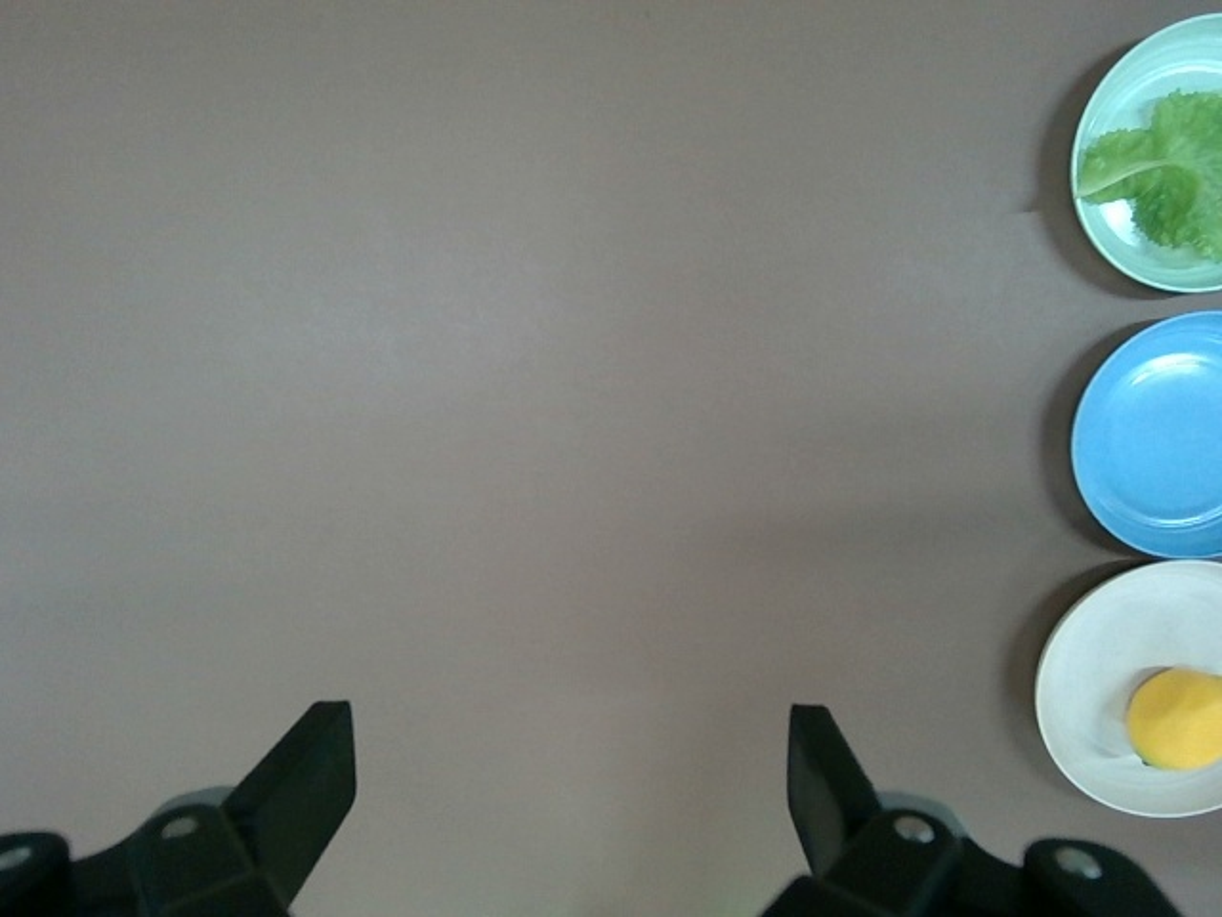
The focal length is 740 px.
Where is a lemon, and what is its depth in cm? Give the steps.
Position in the image: (1175, 719)
Edges: (1173, 669), (1173, 768)
Size in the image = 768 - 669 = 99 px
True size ≈ 7.8 cm
Depth = focal length * true size / size in the image = 740 * 7.8 / 99 = 58.3 cm
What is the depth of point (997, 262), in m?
0.592
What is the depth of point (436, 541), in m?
0.640
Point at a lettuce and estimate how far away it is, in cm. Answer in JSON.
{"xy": [1175, 165], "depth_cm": 55.8}
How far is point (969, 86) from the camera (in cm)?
57.5
